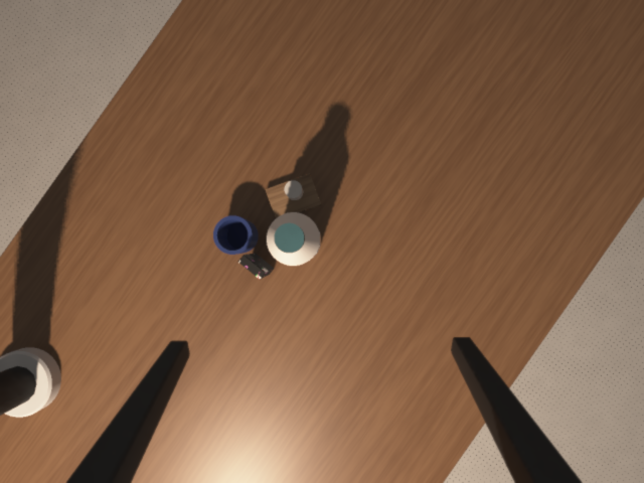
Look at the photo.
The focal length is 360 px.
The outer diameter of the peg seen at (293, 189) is 0.02 metres.
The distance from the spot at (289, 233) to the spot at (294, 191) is 0.13 metres.
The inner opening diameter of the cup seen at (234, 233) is 0.04 metres.
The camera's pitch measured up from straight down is 1°.
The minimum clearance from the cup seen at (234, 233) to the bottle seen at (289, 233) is 0.03 metres.
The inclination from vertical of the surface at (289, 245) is 90°.
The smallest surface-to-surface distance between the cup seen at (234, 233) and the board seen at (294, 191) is 0.03 metres.
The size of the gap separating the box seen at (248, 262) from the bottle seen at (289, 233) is 0.02 metres.
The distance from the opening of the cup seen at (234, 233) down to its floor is 0.04 metres.
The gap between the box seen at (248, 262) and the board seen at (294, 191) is 0.05 metres.
